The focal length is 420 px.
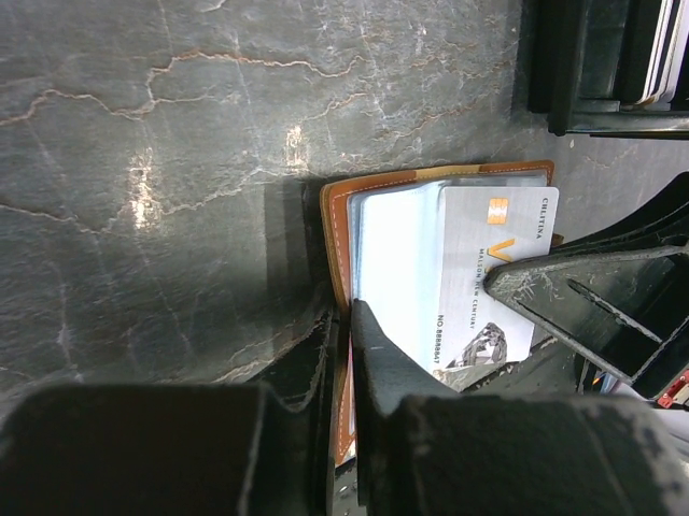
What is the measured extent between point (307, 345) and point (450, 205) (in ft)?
0.315

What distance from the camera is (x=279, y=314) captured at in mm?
143

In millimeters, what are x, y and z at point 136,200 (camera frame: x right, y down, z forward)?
(-53, -15, 104)

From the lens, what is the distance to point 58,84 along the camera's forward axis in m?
0.088

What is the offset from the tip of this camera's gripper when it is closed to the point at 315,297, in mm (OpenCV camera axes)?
(-11, -6, 4)

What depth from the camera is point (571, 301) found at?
0.189 meters

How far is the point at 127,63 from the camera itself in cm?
9.5

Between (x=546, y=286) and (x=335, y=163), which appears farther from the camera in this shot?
(x=546, y=286)

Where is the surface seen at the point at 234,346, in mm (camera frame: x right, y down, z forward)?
(-37, 28, 133)

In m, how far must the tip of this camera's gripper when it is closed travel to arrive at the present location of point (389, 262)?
0.026

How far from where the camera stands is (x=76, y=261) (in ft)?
0.320

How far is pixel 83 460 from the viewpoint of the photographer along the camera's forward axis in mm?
31

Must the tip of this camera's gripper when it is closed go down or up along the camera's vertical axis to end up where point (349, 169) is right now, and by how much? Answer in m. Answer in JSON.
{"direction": "up", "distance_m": 0.052}

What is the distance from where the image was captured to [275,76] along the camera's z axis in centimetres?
12.1

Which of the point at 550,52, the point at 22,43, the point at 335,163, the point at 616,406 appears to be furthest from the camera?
the point at 550,52

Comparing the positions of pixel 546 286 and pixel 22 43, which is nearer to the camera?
pixel 22 43

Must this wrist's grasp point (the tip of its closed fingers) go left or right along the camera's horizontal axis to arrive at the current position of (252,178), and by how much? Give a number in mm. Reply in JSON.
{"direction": "left", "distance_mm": 27}

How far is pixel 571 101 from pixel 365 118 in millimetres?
106

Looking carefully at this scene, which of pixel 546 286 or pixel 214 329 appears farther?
pixel 546 286

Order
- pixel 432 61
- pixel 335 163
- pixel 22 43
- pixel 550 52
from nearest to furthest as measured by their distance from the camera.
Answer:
pixel 22 43
pixel 335 163
pixel 432 61
pixel 550 52

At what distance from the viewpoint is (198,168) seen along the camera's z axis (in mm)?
112

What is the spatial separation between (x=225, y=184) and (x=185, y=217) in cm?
1.5

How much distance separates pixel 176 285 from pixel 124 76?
0.053 meters

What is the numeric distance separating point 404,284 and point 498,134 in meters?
0.104

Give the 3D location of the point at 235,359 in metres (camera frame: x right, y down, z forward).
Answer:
(-0.037, 0.032, 0.135)

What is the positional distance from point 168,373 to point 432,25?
0.155m

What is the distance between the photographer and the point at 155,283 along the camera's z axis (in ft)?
0.366
